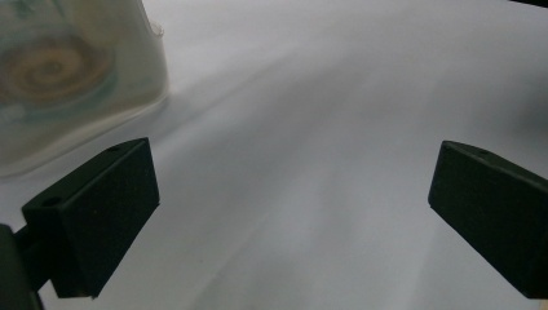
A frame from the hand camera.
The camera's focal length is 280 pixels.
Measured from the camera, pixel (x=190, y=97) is 0.229 m away.
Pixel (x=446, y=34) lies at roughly 0.313 m from the camera.
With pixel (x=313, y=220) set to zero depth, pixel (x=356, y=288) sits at -0.024 m.
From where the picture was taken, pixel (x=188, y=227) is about 0.150 m away.
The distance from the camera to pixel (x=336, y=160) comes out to 0.184 m.
